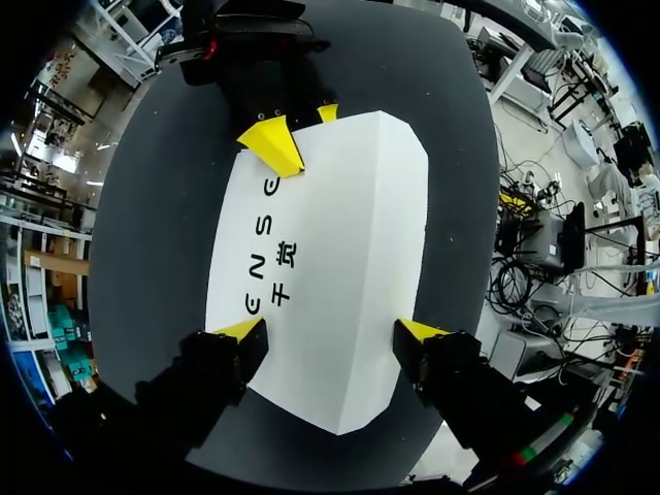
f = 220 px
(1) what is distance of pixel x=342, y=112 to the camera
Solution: approximately 21.1 cm
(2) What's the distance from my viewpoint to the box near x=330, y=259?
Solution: approximately 10.6 cm
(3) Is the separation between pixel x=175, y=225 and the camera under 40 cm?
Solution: yes
